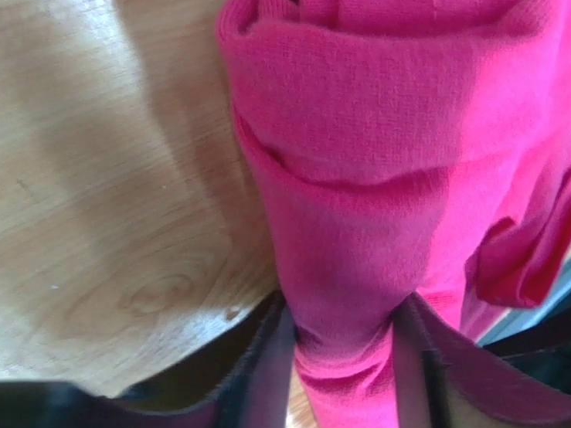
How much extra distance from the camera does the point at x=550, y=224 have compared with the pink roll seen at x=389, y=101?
11.0 cm

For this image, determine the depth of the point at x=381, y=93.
9.3 cm

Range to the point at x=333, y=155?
9.9 cm

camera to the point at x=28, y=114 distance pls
8.8 cm

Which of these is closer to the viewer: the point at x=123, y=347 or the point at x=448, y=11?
The point at x=448, y=11

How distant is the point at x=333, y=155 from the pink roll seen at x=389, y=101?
1.5 cm

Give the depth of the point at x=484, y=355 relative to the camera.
8.8 cm

